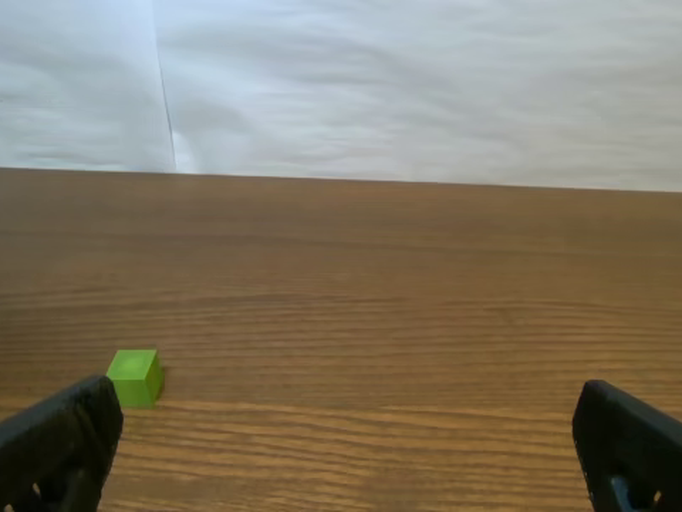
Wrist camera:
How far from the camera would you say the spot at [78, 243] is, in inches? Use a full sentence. From the viewpoint of this photo, the spot at [78, 243] is 18.8 inches away.
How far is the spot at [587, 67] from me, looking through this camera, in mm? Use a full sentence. The distance from the camera to the spot at [587, 67] is 548 millimetres.
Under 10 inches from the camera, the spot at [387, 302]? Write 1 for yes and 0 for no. 0
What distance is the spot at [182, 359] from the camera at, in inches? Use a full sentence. The spot at [182, 359] appears at a camera distance of 13.6 inches.
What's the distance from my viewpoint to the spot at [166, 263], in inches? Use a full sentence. The camera is separated from the spot at [166, 263] by 17.8 inches.
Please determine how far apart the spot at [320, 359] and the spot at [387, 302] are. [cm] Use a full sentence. The spot at [320, 359] and the spot at [387, 302] are 9.0 centimetres apart.
